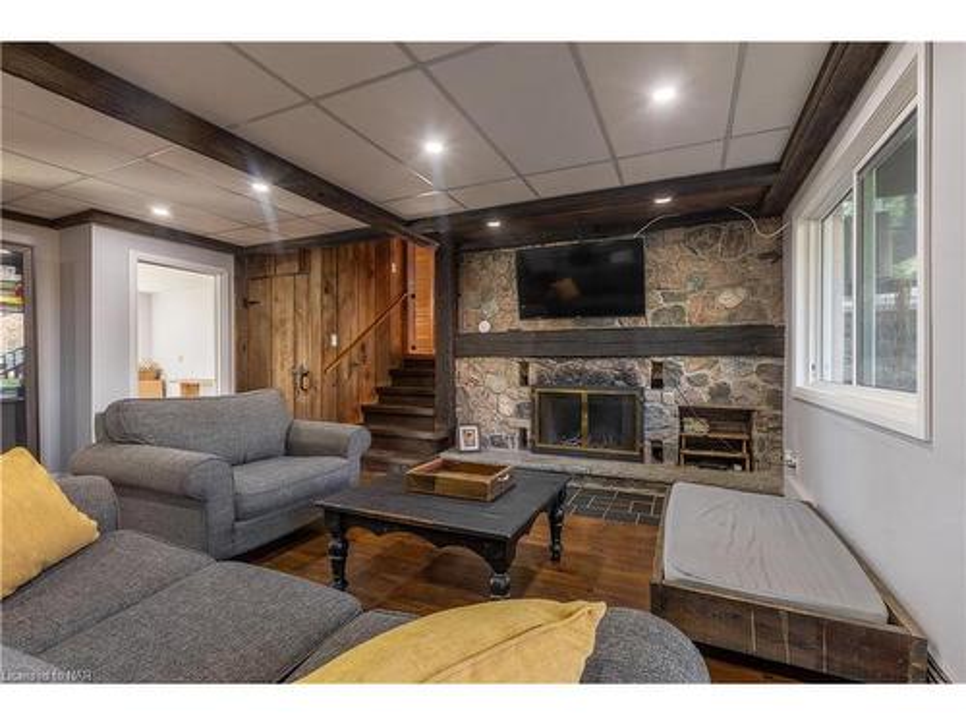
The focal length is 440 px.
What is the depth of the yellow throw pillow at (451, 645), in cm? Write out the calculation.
Edges: (297, 680), (581, 678)
True size ≈ 36.9 cm
Size in the image = √((581 − 297)² + (680 − 678)²) = 284 px
Depth = focal length × true size ÷ size in the image = 440 × 36.9 ÷ 284 = 57.2 cm
